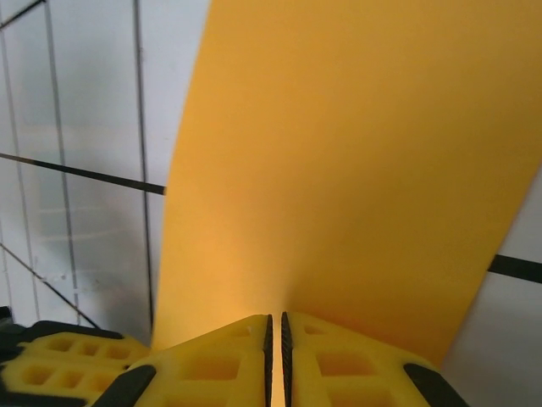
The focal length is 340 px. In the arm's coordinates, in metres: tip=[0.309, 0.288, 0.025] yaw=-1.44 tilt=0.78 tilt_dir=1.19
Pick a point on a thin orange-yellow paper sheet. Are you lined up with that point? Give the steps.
Thin orange-yellow paper sheet: at (358, 152)
Spot straight below the gripper: (301, 316)
Offset right in the picture ~ 0.018 m
Offset up in the picture ~ 0.048 m
Picture right, in the arm's axes = (cos(yaw), sin(yaw)) = (cos(-1.44), sin(-1.44)) = (0.130, -0.991)
Picture up, in the arm's axes = (-sin(yaw), cos(yaw)) = (0.991, 0.130)
Move = offset right * picture right + offset up * picture up = 0.018 * (0.130, -0.991) + 0.048 * (0.991, 0.130) = (0.050, -0.012) m
Goal = tip + move = (0.309, 0.288) + (0.050, -0.012) = (0.359, 0.276) m
Distance to move = sqrt(0.050**2 + (-0.012)**2) = 0.051 m
Lined up (within 0.02 m)? 0.051 >= 0.02, so no
